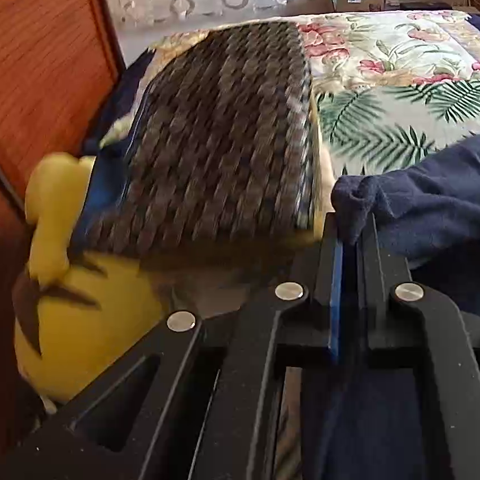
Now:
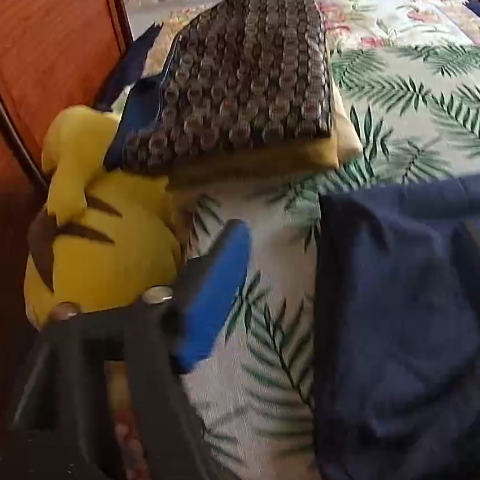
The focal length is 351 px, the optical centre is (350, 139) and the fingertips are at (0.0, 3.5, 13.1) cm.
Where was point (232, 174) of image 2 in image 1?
[207, 263]
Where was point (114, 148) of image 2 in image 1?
[78, 232]
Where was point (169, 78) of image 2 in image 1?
[135, 145]
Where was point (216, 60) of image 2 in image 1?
[187, 120]
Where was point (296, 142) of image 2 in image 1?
[272, 238]
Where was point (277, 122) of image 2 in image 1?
[247, 219]
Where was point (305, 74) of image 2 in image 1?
[282, 150]
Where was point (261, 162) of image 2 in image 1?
[236, 254]
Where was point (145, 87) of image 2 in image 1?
[112, 155]
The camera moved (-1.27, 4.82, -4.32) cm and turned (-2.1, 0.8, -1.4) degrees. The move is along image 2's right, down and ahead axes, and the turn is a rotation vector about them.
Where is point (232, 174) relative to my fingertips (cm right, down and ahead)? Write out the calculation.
Match in image 1: (207, 263)
Lens distortion: too large to triangulate
Depth ≈ 26.0 cm
Right of the camera ≈ -9.2 cm
Down from the camera ≈ 2.7 cm
Offset = (right, down, depth) − fingertips = (-9.2, 2.7, 26.0) − (0.0, 3.5, 13.1) = (-9.2, -0.8, 12.9) cm
Between the fingers? no
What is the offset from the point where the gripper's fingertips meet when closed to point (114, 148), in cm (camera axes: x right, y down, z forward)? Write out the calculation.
Match in image 1: (78, 232)
Lens distortion: too large to triangulate
Depth ≈ 22.9 cm
Right of the camera ≈ -18.4 cm
Down from the camera ≈ 0.7 cm
Offset = (right, down, depth) − fingertips = (-18.4, 0.7, 22.9) − (0.0, 3.5, 13.1) = (-18.4, -2.8, 9.8) cm
Between the fingers? no
